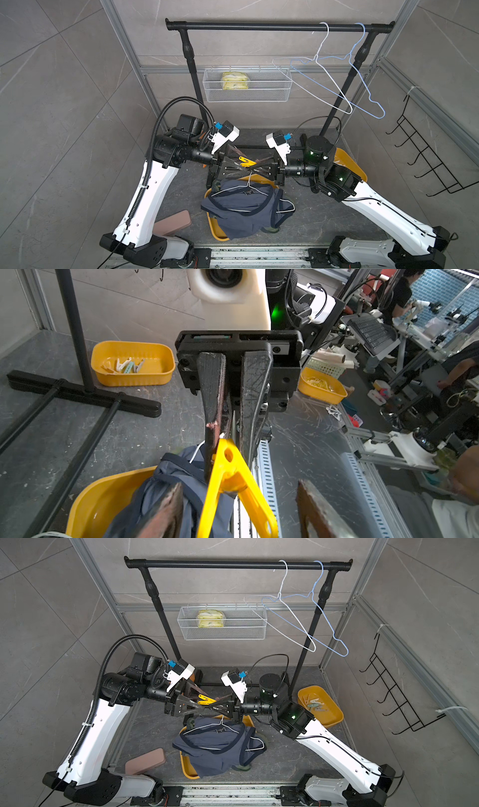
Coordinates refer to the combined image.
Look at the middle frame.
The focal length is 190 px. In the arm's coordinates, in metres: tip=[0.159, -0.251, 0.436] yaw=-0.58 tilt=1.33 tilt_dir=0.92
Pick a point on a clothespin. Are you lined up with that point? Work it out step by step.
Clothespin: at (232, 489)
Spot straight below the gripper: (239, 494)
Gap right in the picture ≈ -0.002 m
Gap up in the picture ≈ 0.002 m
Picture right, in the arm's axes = (cos(yaw), sin(yaw)) = (cos(-0.58), sin(-0.58)) = (0.836, -0.548)
Picture up, in the arm's axes = (-sin(yaw), cos(yaw)) = (0.548, 0.836)
Move = gap right × picture right + gap up × picture up = -0.002 × (0.836, -0.548) + 0.002 × (0.548, 0.836) = (-0.001, 0.003) m
New position = tip + move = (0.159, -0.251) + (-0.001, 0.003) = (0.158, -0.248) m
Distance to move = √((-0.001)² + 0.003²) = 0.003 m
Lined up (within 0.02 m)? 0.003 < 0.02, so yes
